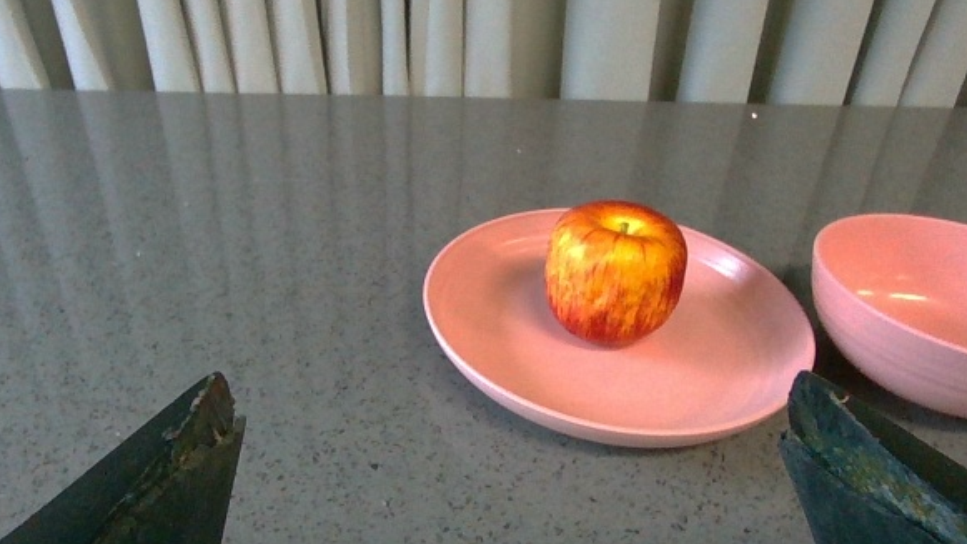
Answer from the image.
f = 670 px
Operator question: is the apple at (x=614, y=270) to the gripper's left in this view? No.
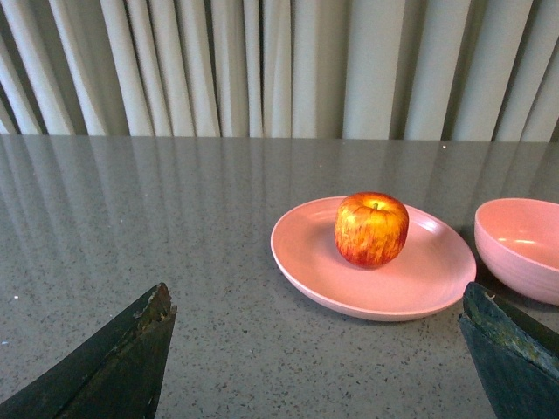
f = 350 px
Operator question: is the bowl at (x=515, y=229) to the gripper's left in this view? No.
